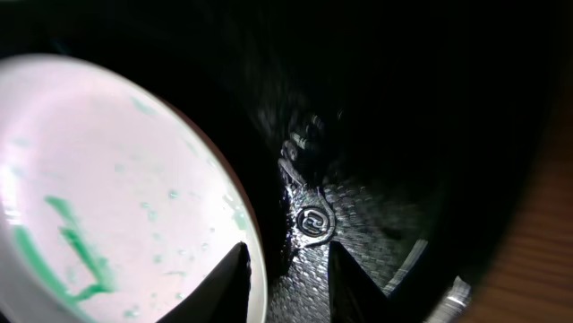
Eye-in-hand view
camera to pixel (65, 148) distance pls 15.4 centimetres
Where in the image do you see the tray floor, and how far from the camera (in centimetres)? If something is missing from the image, reply "missing". (359, 215), 12.4 centimetres
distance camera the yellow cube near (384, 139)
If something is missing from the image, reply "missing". missing
